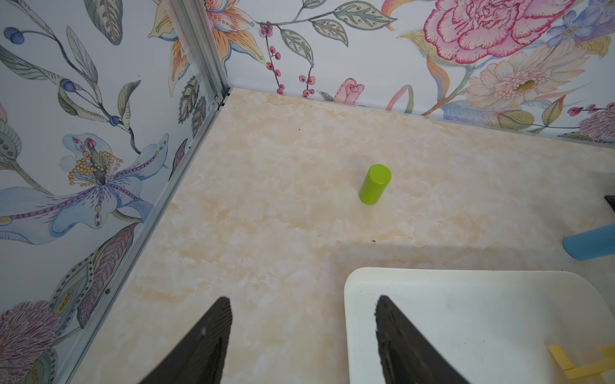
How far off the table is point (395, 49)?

3.6 inches

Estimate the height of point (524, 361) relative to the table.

0.0 inches

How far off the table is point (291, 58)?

2.2 inches

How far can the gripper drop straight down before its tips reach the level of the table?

7.1 inches

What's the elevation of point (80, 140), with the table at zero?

3.8 inches

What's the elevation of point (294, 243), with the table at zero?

0.0 inches

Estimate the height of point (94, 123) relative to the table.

3.9 inches

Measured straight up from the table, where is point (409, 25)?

4.9 inches

